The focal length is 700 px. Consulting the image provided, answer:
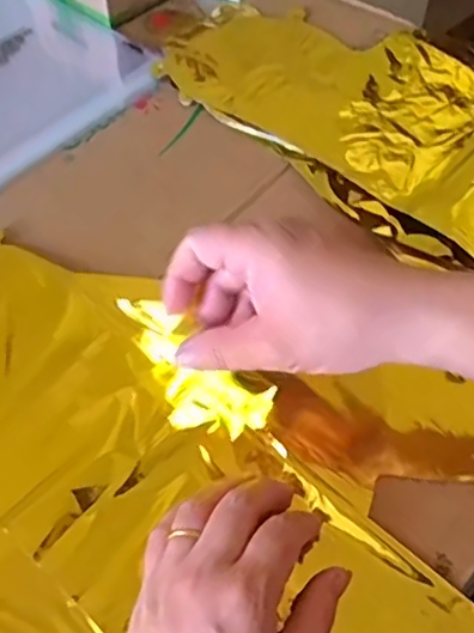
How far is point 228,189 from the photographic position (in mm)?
483

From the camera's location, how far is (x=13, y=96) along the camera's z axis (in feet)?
2.410

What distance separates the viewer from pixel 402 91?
0.554 metres

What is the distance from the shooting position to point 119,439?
38.1 centimetres

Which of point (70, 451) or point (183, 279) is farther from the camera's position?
point (70, 451)

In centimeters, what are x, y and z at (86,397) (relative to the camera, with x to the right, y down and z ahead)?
(-8.5, 4.6, 39.5)

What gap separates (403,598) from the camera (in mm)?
338

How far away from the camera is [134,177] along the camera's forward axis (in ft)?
1.640

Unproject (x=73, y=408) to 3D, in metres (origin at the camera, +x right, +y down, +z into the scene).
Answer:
(-0.092, 0.052, 0.391)

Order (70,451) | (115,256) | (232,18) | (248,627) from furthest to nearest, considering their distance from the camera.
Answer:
(232,18) > (115,256) > (70,451) > (248,627)

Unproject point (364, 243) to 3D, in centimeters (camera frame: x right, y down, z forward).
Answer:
(8.0, -4.6, 43.8)

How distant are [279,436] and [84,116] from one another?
0.384m

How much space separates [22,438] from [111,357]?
6.7 centimetres

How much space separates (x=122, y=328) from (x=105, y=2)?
320 mm

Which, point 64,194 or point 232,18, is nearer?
point 64,194

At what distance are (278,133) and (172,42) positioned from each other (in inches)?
5.23

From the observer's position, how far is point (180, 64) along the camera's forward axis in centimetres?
55.8

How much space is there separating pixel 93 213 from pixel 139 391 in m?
0.146

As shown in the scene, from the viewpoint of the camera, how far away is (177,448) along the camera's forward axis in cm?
38.0

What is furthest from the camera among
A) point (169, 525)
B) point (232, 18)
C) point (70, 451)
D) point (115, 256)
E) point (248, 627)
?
point (232, 18)

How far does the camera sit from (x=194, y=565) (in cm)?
30.2

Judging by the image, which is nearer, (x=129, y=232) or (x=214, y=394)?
(x=214, y=394)

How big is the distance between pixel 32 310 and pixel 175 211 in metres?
0.115
